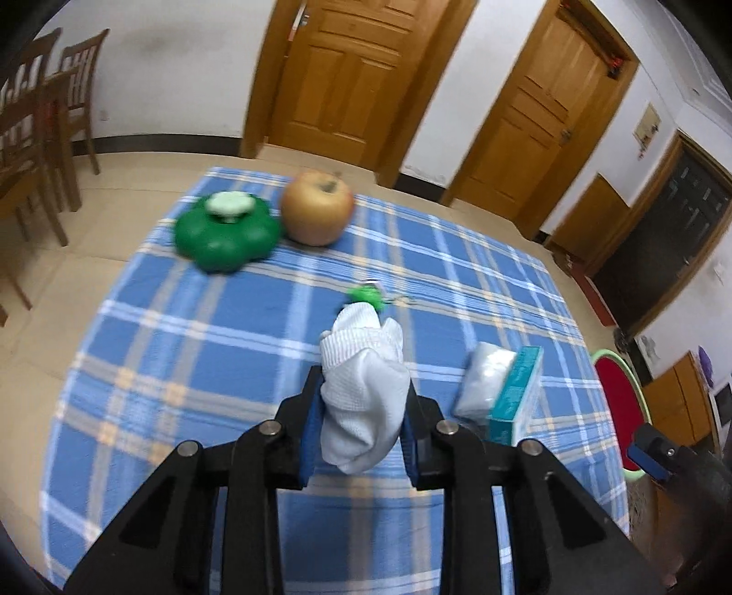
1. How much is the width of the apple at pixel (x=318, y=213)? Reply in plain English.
To fit around the apple at pixel (x=318, y=213), the fingers should spread 6.3cm.
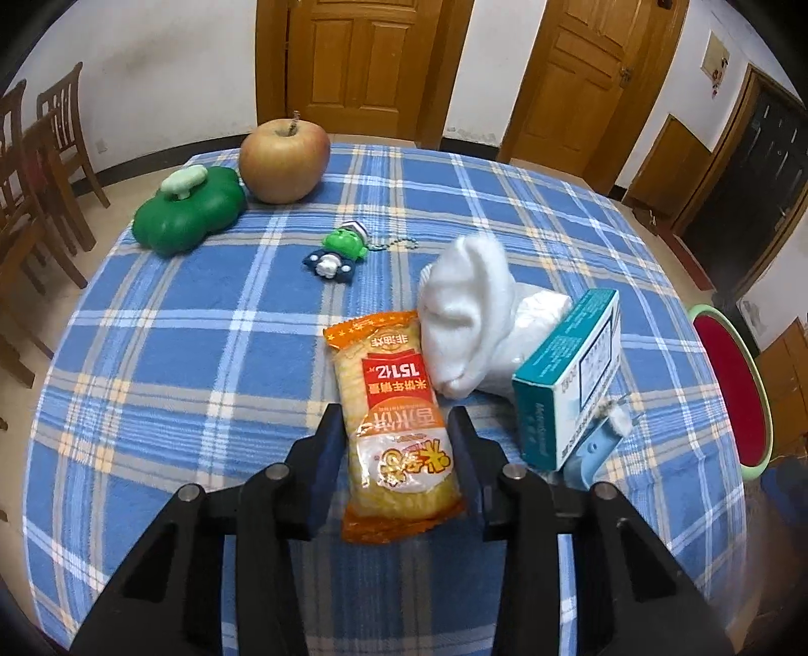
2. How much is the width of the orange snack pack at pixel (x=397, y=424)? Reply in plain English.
To fit around the orange snack pack at pixel (x=397, y=424), the fingers should spread 3.6cm.
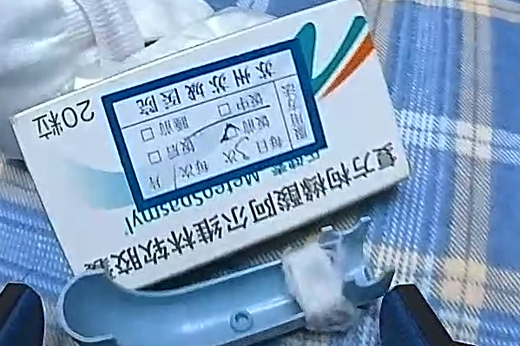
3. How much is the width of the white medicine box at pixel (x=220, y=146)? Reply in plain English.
To fit around the white medicine box at pixel (x=220, y=146), the fingers should spread 4.9cm.
